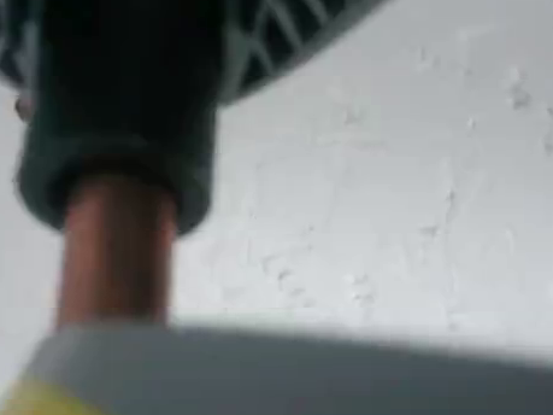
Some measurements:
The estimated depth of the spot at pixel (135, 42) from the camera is 6.1 cm.
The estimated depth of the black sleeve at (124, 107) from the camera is 5.7 cm.
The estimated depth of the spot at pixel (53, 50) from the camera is 6.3 cm.
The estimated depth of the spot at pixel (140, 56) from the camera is 6.0 cm.
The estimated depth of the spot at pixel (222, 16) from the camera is 7.0 cm.
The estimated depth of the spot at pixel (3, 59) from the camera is 6.9 cm.
